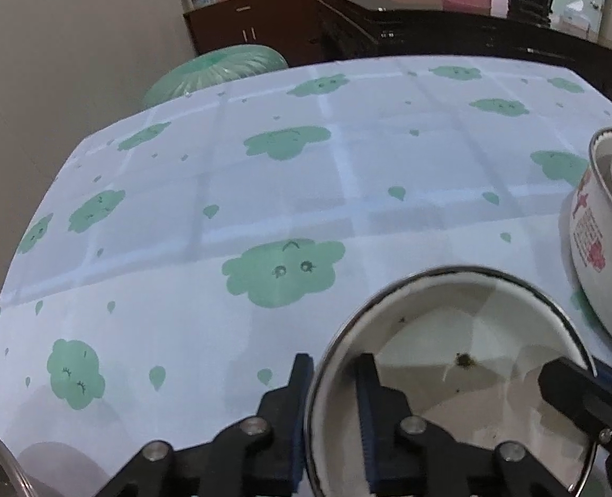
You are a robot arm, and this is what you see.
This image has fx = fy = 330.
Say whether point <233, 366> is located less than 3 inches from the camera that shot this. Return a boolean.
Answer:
false
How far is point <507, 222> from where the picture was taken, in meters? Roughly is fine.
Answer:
0.17 meters
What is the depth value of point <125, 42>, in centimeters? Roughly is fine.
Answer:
99 centimeters
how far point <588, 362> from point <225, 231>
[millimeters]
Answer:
203 millimeters
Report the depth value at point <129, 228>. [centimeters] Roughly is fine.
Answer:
23 centimeters
